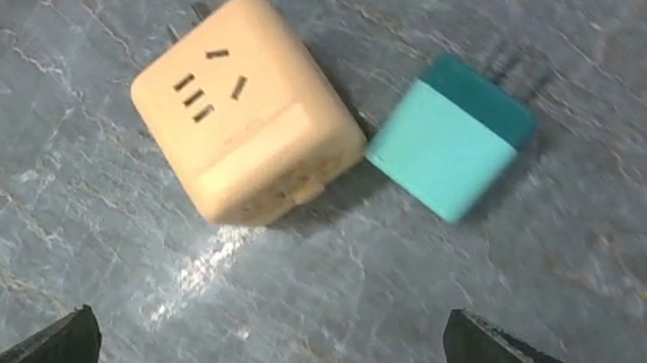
### If a robot asked for the item further left, in the camera's view, chose wrongly, which did it take, the tan cube plug adapter located at [253, 128] or the teal cube adapter located at [456, 131]?
A. the teal cube adapter
B. the tan cube plug adapter
A.

### If you stood behind the lens, would the teal cube adapter located at [456, 131] be on your right compared to the tan cube plug adapter located at [253, 128]?
A. no
B. yes
B.

